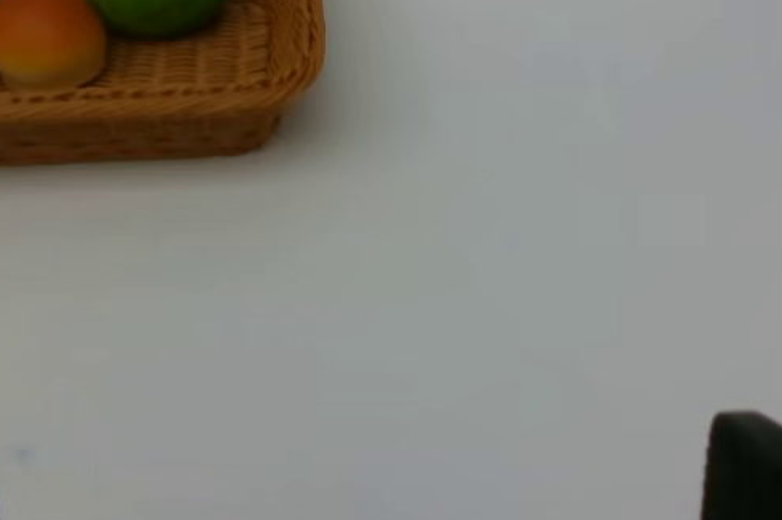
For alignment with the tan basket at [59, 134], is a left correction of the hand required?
Yes.
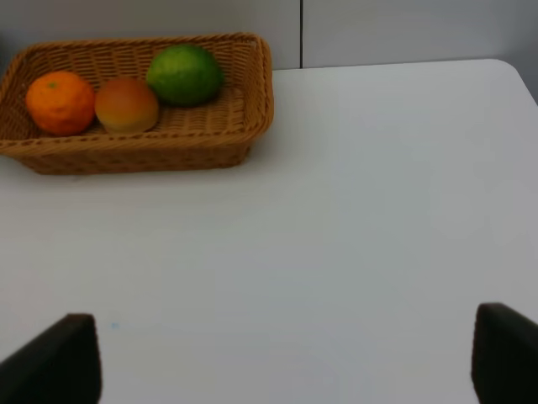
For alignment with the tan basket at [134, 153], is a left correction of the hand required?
Yes.
